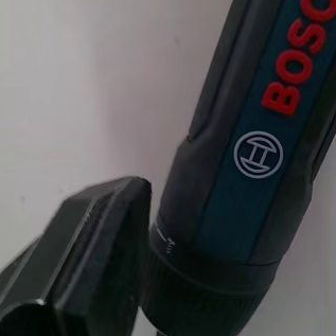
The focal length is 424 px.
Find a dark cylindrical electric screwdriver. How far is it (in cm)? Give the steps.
Pixel: (297, 91)
Edge pixels: (204, 84), (330, 143)
Size in the image = √((330 − 204)² + (143 − 84)²) = 139 px
Real size ≈ 3.3 cm
Depth = focal length × real size / size in the image = 424 × 3.3 / 139 = 10.1 cm
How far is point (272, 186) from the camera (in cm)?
10.0
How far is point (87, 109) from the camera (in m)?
0.14
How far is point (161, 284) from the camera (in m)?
0.11
